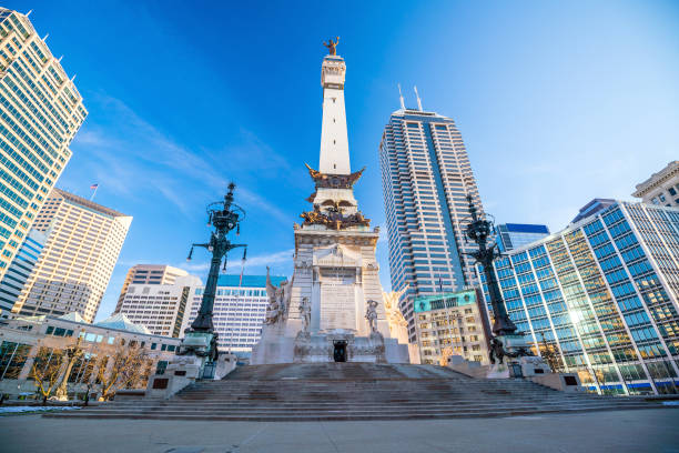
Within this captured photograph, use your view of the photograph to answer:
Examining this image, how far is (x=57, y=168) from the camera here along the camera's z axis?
74.3m

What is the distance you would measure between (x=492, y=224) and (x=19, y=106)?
8990cm

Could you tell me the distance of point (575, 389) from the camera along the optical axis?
13.1 meters

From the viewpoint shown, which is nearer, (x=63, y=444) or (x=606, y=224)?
(x=63, y=444)

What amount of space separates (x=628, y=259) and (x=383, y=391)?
62.8m

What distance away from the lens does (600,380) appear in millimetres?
51438

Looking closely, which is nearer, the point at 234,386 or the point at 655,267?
the point at 234,386

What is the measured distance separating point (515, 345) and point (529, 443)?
1317cm

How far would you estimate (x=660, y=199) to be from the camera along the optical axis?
72.2 meters

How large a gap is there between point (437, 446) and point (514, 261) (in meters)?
73.7

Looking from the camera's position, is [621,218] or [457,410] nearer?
[457,410]

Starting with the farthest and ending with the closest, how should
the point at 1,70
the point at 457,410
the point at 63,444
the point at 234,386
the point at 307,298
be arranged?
1. the point at 1,70
2. the point at 307,298
3. the point at 234,386
4. the point at 457,410
5. the point at 63,444

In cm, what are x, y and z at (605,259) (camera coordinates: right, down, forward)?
(4858, 598, 5497)

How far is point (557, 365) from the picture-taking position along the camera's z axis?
56.3 metres

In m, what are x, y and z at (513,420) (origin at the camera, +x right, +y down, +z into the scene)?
(4.55, 5.08, 7.89)

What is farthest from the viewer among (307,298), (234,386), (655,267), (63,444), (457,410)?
(655,267)

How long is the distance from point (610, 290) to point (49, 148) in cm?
12100

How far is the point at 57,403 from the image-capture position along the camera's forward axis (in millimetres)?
16078

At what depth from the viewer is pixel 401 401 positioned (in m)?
10.4

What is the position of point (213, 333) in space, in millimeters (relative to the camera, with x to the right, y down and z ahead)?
(-6377, 5422, 15227)

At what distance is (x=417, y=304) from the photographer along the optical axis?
79.9 metres

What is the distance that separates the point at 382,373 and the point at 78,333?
57.3 metres

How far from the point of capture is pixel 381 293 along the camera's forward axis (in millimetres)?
26125
